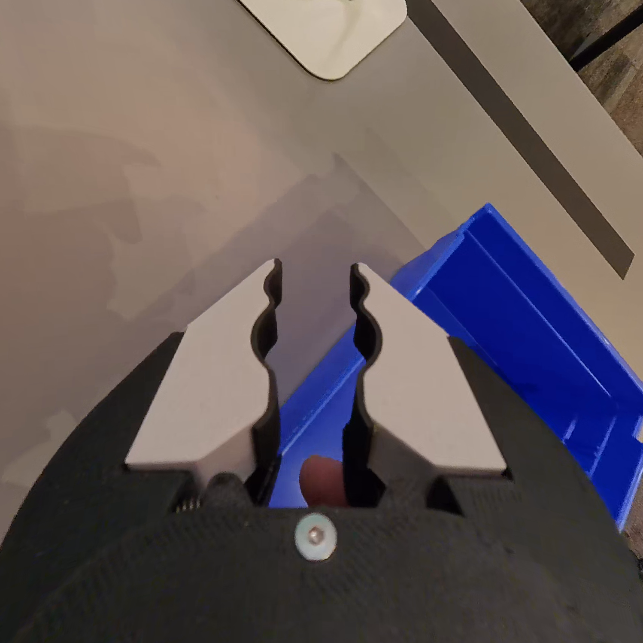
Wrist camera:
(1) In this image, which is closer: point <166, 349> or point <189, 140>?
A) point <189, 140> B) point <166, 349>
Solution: B)
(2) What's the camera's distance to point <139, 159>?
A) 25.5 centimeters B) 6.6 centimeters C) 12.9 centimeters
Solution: A)
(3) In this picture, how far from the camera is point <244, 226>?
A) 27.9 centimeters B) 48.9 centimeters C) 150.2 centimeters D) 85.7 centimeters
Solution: A)
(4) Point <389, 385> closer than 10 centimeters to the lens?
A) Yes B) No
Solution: A)
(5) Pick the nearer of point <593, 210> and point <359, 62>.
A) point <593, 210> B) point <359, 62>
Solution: B)
